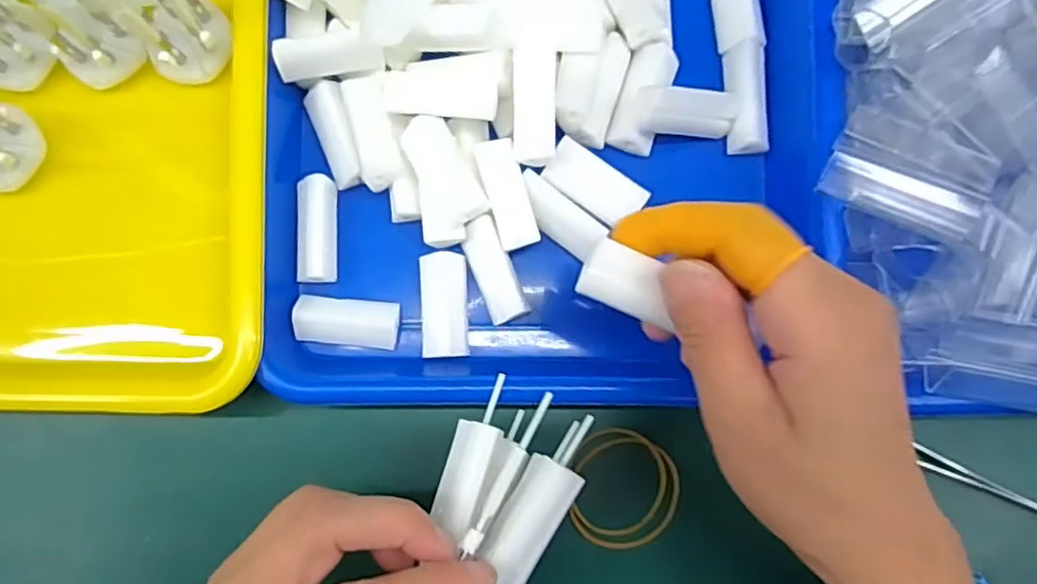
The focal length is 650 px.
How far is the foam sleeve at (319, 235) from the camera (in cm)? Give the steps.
Endpoints: (317, 173), (316, 284)
Actual size: about 5.0 cm
Apparent size = sqrt((317 - 316)^2 + (284 - 173)^2) = 111 px
Distance from the camera = focal length * actual size / apparent size = 650 * 5.0 / 111 = 29.3 cm
